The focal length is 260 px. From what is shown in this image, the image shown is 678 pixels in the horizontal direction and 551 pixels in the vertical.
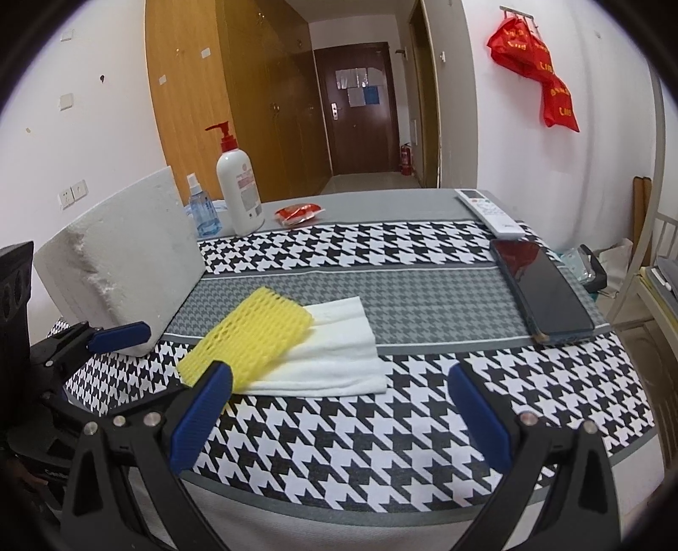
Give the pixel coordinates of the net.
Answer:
[250,335]

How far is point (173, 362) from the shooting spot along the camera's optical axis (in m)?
0.209

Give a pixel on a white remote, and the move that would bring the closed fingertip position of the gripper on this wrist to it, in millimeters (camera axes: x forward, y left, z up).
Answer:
(489, 210), offset (208, -228, 156)

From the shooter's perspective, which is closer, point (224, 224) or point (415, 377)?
point (415, 377)

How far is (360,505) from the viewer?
4.21 inches

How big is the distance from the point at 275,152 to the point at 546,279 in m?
1.965

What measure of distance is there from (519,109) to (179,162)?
1971 millimetres

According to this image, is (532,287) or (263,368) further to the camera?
(532,287)

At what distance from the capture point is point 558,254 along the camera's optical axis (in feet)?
3.959

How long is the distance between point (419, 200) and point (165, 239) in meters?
0.408

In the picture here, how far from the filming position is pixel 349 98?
2.920m

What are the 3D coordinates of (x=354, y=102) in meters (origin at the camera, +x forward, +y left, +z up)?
(2.942, -0.215, 2.593)

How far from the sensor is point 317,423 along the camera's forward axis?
0.154 metres

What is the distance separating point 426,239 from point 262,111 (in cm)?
175.7

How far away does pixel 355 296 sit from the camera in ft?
0.831

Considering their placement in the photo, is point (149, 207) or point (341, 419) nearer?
point (341, 419)

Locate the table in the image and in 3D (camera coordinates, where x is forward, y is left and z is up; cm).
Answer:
[381, 212], at (41.0, -6.8, 12.5)

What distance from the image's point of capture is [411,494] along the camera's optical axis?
107mm

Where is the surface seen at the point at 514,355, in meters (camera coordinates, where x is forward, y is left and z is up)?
(0.167, -0.138, -0.053)

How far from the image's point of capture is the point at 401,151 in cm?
322.4
